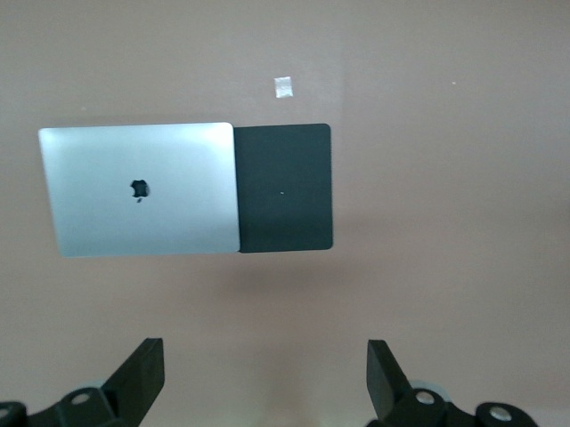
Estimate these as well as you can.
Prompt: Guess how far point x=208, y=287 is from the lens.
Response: 60.0cm

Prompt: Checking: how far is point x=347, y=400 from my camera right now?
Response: 65.1cm

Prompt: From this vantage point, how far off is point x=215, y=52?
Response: 51.8cm

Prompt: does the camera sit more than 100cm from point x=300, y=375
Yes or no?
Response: No

